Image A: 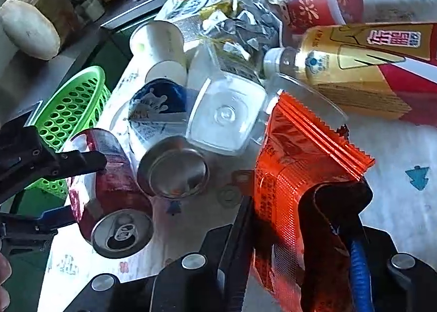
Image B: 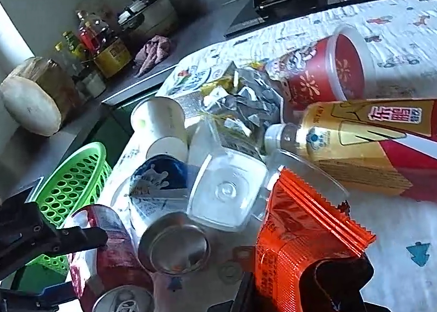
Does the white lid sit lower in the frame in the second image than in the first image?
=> yes
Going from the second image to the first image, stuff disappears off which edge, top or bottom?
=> top
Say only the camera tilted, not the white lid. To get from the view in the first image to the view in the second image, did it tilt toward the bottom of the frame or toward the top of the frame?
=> toward the top of the frame
